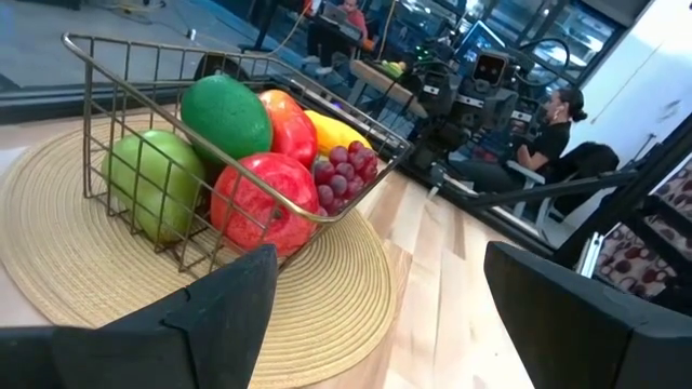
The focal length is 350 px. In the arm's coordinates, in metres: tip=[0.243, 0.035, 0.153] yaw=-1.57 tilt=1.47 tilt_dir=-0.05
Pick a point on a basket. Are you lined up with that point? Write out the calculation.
Basket: pixel (200, 249)
Where the gripper would land if lowered vertically: below the image
Error right in the image ≈ -0.071 m
Error up in the image ≈ 0.159 m
Image right, in the arm's axes = (cos(yaw), sin(yaw)) = (cos(-1.57), sin(-1.57)) = (0.001, -1.000)
Image up, in the arm's axes = (-sin(yaw), cos(yaw)) = (1.000, 0.001)
Move = error right × image right + error up × image up = -0.071 × (0.001, -1.000) + 0.159 × (1.000, 0.001) = (0.159, 0.071) m
Target = tip + move = (0.243, 0.035) + (0.159, 0.071) = (0.402, 0.106) m
Distance to move = √(0.159² + 0.071²) = 0.174 m
Lined up (within 0.02 m)? 0.174 ≥ 0.02, so no
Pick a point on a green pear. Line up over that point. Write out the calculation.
Green pear: pixel (181, 187)
Where the gripper would land if lowered vertically: below the image
Error right in the image ≈ -0.100 m
Error up in the image ≈ 0.150 m
Image right, in the arm's axes = (cos(yaw), sin(yaw)) = (cos(-1.57), sin(-1.57)) = (0.001, -1.000)
Image up, in the arm's axes = (-sin(yaw), cos(yaw)) = (1.000, 0.001)
Move = error right × image right + error up × image up = -0.100 × (0.001, -1.000) + 0.150 × (1.000, 0.001) = (0.150, 0.100) m
Target = tip + move = (0.243, 0.035) + (0.150, 0.100) = (0.393, 0.135) m
Distance to move = √(0.150² + 0.100²) = 0.180 m
Lined up already (within 0.02 m)? 0.180 ≥ 0.02, so no
